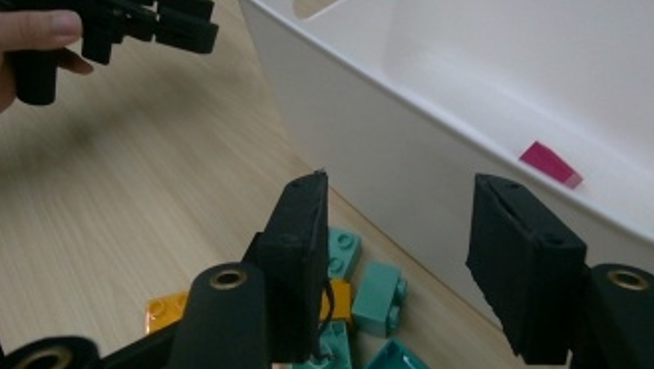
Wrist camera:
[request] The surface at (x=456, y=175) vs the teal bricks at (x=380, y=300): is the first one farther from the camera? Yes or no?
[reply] No
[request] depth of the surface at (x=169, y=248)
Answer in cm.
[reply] 30.2 centimeters.
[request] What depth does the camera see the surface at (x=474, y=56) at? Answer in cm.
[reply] 34.2 centimeters or so.
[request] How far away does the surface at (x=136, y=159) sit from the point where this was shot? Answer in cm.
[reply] It's roughly 35.5 centimeters from the lens.
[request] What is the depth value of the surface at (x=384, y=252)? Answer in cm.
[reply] 27.6 centimeters, roughly.
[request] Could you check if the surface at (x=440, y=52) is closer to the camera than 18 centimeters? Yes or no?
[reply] No
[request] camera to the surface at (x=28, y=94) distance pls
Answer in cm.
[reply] Around 32.8 centimeters.
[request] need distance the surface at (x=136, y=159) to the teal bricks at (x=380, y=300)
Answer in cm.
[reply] Best guess: 23.5 centimeters.
